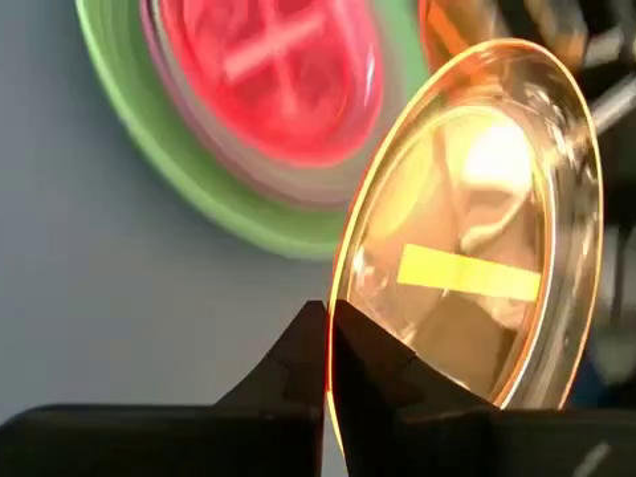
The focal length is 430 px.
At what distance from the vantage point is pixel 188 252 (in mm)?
218

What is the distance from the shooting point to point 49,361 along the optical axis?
0.169 m

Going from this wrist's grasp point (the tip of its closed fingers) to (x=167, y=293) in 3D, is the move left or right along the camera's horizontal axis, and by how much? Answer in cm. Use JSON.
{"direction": "left", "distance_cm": 7.6}

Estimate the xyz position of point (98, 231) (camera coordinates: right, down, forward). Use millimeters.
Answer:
(-101, -3, 189)

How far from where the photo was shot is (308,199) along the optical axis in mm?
237

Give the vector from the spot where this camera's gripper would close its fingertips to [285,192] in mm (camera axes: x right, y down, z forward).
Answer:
(-19, -44, 116)

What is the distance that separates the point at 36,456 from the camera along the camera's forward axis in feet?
0.111

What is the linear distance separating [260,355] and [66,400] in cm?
10.0

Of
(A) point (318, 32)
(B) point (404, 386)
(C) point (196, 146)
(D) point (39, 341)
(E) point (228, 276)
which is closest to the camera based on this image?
(B) point (404, 386)

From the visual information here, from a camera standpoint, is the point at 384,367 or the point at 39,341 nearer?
the point at 384,367

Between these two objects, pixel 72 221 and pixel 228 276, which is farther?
pixel 228 276

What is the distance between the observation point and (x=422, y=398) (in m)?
0.061

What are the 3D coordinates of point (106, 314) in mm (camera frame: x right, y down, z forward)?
(-96, 35, 186)

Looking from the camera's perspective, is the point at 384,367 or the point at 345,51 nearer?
the point at 384,367

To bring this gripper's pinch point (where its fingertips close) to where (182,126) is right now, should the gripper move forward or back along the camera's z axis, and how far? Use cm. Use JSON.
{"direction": "forward", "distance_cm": 8.7}

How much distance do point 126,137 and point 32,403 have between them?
4.95 inches

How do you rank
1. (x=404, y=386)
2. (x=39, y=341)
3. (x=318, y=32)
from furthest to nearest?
(x=318, y=32) > (x=39, y=341) > (x=404, y=386)

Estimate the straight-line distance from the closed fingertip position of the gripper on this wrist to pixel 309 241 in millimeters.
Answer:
126

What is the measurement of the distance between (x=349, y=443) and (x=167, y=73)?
0.176 meters

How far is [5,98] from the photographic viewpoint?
0.560 ft

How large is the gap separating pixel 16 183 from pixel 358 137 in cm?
19.2

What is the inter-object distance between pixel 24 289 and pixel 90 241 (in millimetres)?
33

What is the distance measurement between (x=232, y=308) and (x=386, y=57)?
0.671ft

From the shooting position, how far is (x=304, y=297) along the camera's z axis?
0.266 metres

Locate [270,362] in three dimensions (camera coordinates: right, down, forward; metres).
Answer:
(-0.008, 0.021, 0.071)

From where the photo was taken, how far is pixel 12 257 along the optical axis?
6.48 inches

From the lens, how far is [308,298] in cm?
26.8
